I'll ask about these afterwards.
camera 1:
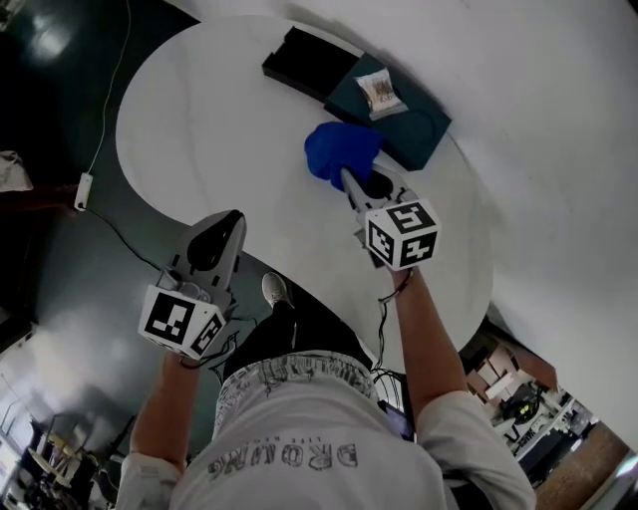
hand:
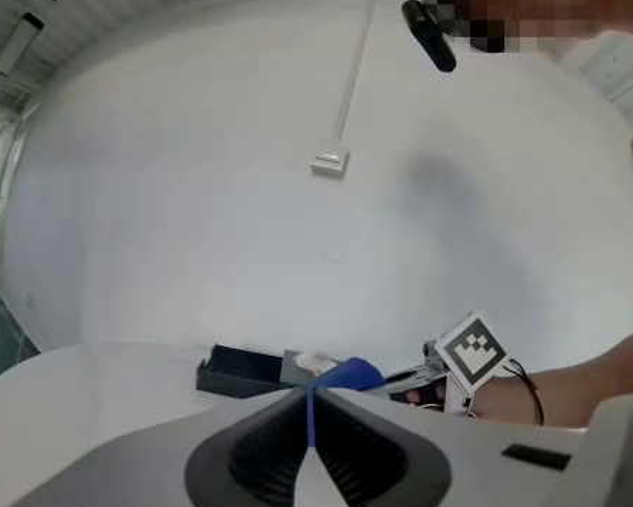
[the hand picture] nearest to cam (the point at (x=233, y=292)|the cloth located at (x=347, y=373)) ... The cloth located at (x=347, y=373).
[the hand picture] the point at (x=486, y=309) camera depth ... 20 inches.
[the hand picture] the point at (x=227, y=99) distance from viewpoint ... 25 inches.
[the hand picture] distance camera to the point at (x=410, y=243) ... 22 inches.
